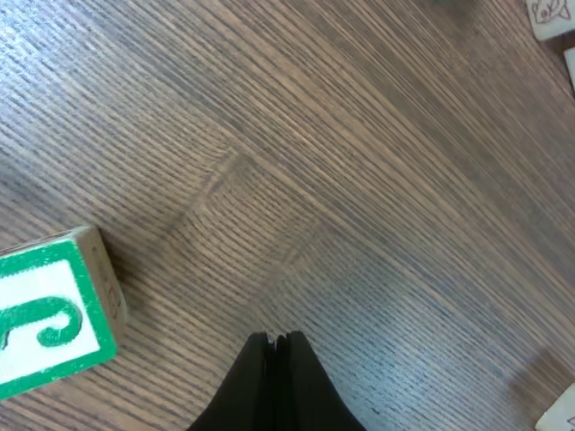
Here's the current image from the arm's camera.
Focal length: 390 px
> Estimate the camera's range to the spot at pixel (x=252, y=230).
The depth is 5.0 in.
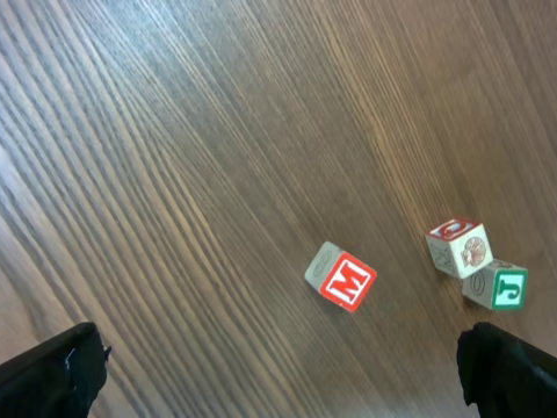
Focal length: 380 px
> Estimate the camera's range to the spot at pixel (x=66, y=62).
The depth is 8.3 in.
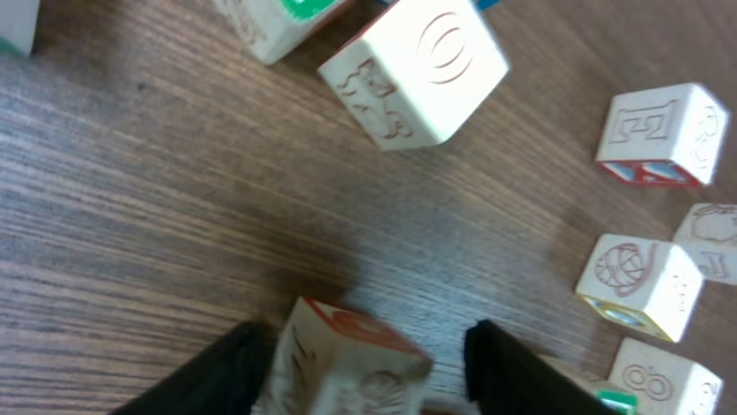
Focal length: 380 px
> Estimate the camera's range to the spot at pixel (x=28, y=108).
The depth is 3.0 in.
